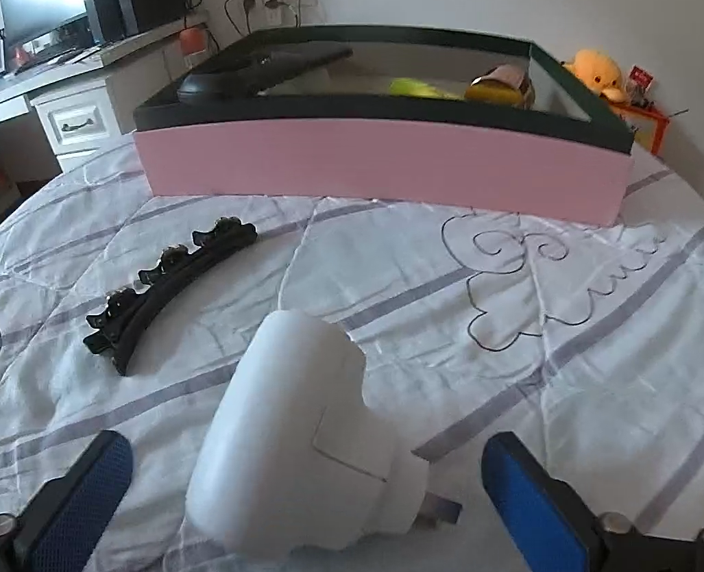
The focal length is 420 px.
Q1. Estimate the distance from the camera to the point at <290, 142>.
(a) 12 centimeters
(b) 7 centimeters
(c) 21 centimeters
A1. (c)

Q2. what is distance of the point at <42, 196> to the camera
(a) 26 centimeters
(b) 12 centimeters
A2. (a)

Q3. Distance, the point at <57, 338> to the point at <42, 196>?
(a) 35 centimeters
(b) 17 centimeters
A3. (b)

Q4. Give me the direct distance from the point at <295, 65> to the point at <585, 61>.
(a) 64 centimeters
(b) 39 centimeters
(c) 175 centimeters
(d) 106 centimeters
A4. (d)

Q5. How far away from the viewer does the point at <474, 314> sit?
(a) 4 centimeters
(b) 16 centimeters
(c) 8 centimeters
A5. (b)

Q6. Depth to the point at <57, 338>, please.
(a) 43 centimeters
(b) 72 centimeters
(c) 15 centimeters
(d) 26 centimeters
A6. (c)

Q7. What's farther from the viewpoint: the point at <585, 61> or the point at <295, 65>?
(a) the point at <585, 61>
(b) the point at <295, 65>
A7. (a)

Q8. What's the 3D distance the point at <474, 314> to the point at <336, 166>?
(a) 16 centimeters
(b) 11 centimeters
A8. (b)

